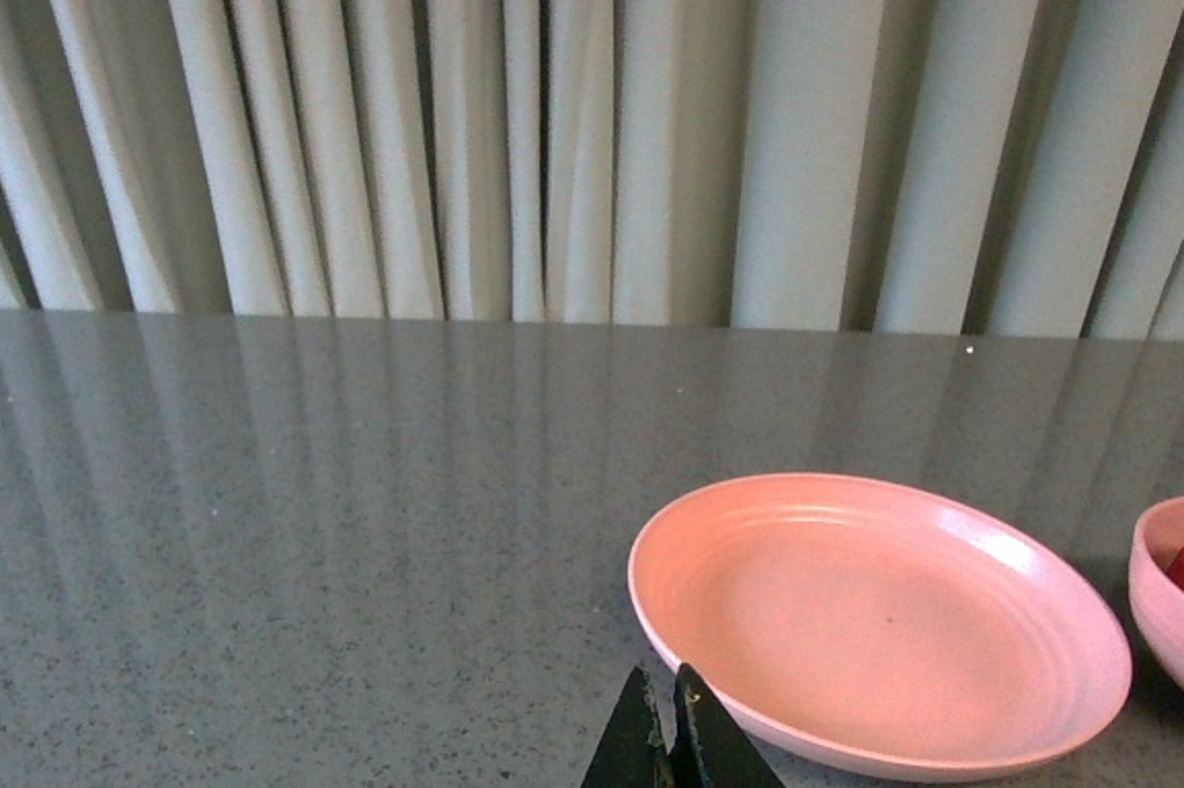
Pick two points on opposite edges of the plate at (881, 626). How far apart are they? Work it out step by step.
True size ≈ 18.9 cm
Opposite edges: (628, 566), (1127, 691)
Size in pixels = sqrt((1127 - 628)^2 + (691 - 566)^2) = 514 px
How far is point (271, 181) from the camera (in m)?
0.684
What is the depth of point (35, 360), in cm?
64.4
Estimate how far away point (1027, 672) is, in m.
0.329
